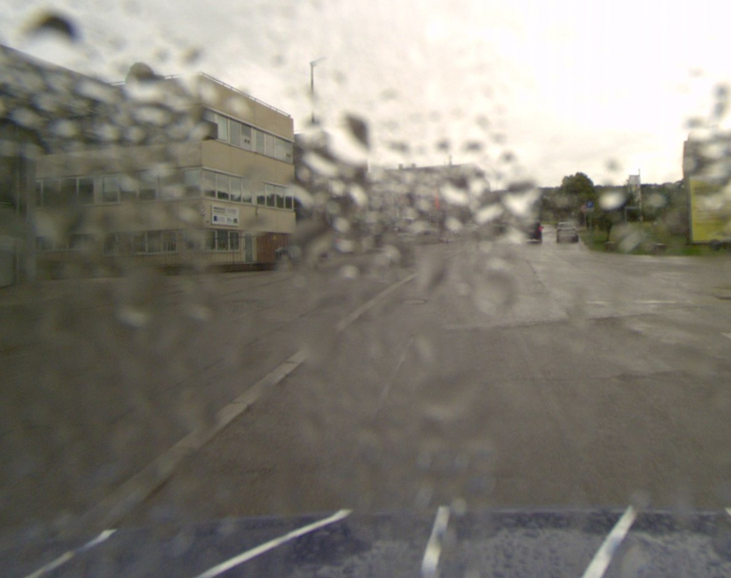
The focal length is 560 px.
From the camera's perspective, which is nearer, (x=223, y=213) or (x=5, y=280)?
(x=5, y=280)

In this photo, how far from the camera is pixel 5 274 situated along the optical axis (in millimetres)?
17122

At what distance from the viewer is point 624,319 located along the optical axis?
10.0 meters

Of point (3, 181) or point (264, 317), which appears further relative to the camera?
point (3, 181)

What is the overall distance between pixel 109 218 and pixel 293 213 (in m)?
10.8

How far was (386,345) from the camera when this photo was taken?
8.07 m

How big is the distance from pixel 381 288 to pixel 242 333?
6252mm

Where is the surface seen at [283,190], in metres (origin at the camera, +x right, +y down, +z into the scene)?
(-5.36, -6.96, 39.81)

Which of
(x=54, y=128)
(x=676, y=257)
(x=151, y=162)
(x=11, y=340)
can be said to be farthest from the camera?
(x=151, y=162)

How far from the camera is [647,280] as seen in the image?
668 inches

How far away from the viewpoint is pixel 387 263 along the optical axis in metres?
24.5

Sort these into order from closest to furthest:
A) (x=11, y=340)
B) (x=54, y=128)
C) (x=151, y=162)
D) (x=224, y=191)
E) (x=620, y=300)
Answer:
(x=11, y=340), (x=620, y=300), (x=54, y=128), (x=151, y=162), (x=224, y=191)

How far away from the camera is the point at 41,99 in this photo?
1423cm

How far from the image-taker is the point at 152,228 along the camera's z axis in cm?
3121

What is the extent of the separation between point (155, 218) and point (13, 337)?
73.0 feet

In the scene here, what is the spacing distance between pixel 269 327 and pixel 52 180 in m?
29.1

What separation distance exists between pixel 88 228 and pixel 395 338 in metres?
28.8

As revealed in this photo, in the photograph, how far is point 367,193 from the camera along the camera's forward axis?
52538 mm

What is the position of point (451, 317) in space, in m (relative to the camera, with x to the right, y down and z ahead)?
(1.80, 0.55, 11.17)

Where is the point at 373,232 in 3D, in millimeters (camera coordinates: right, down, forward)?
(975, -4554, 45081)

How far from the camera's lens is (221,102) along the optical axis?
102 feet

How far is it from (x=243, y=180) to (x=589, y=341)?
2852cm

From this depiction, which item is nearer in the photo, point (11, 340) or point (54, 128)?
point (11, 340)
